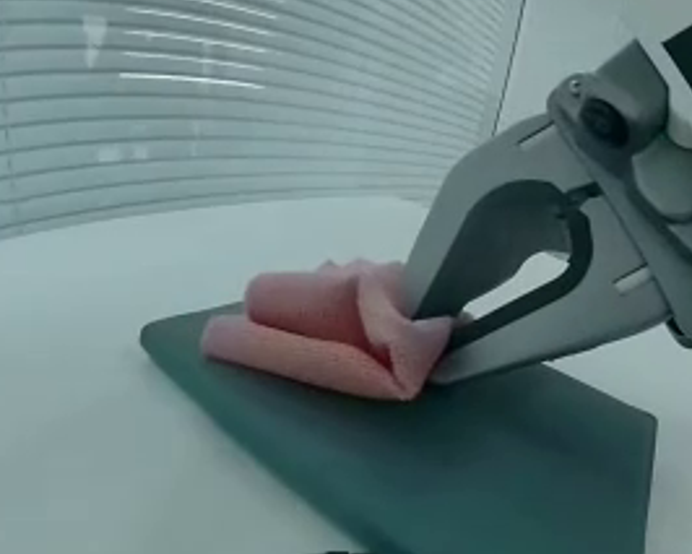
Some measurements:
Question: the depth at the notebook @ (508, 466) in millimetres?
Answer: Somewhere near 137 millimetres.

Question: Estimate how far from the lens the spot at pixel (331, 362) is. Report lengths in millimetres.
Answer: Depth: 140 millimetres.

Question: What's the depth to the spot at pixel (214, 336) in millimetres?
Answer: Estimated at 159 millimetres.

